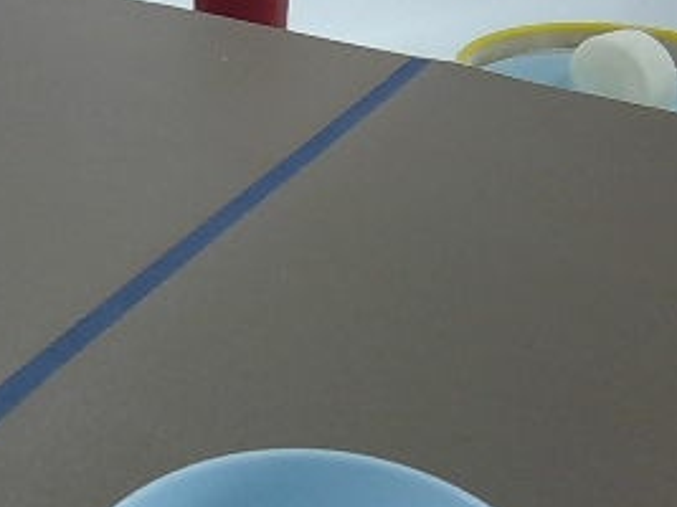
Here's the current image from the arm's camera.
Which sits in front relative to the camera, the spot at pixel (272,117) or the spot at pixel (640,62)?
the spot at pixel (272,117)
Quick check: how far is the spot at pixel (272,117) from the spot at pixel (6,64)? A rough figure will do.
around 0.14 m
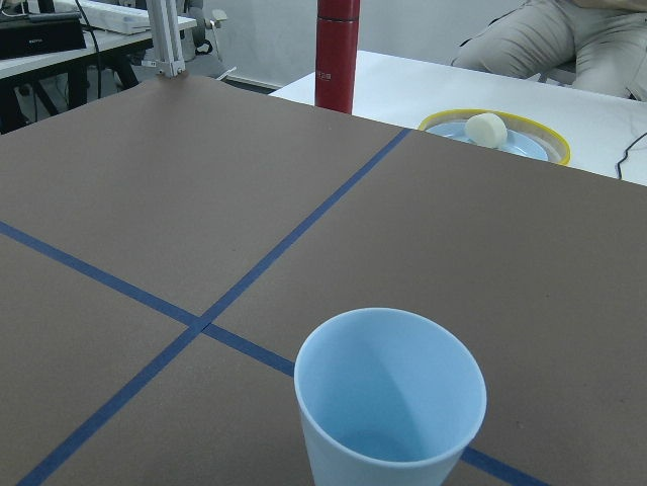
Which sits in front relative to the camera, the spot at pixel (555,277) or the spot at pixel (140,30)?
the spot at pixel (555,277)
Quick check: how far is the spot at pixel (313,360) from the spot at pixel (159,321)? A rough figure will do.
around 0.16 m
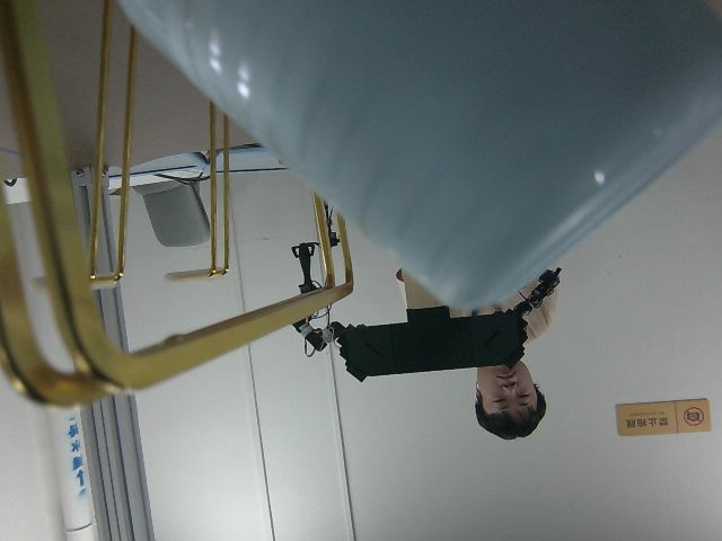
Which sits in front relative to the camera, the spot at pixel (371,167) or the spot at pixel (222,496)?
the spot at pixel (371,167)
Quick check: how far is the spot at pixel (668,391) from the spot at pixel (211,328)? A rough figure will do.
around 2.71 m
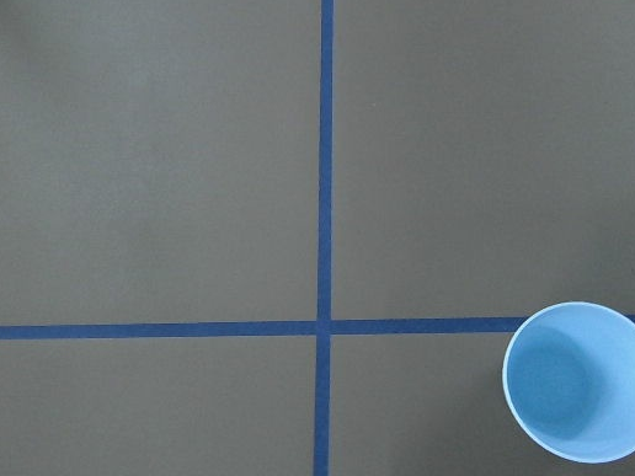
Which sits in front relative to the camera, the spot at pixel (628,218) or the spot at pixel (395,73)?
the spot at pixel (628,218)
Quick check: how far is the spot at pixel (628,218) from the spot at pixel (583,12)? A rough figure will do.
around 0.17 m
